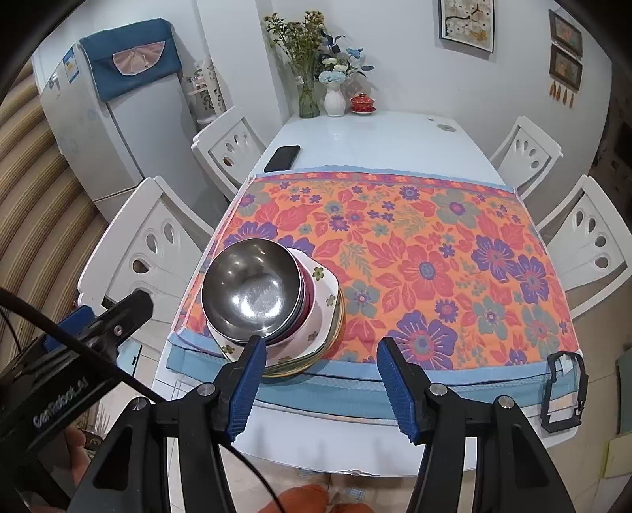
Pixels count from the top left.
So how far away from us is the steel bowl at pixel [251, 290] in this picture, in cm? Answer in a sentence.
The steel bowl at pixel [251, 290] appears at a camera distance of 28.5 cm.
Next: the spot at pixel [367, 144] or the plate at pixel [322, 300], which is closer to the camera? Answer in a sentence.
The nearer to the camera, of the spot at pixel [367, 144] and the plate at pixel [322, 300], is the plate at pixel [322, 300].
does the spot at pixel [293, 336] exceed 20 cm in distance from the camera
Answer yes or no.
Yes
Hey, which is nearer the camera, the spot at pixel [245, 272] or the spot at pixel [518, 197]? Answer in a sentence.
Between the spot at pixel [245, 272] and the spot at pixel [518, 197], the one that comes first in depth is the spot at pixel [245, 272].
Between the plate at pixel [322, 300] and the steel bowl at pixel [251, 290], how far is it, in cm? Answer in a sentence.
The straight-line distance between the steel bowl at pixel [251, 290] and the plate at pixel [322, 300] is 10.1 cm.
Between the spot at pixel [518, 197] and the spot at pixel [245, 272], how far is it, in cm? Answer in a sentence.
Taking depth into account, the spot at pixel [245, 272] and the spot at pixel [518, 197] are 71.2 cm apart.
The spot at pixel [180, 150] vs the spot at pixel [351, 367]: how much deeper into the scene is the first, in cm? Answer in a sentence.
Measured from the camera, the spot at pixel [180, 150] sits behind the spot at pixel [351, 367] by 66.8 cm.
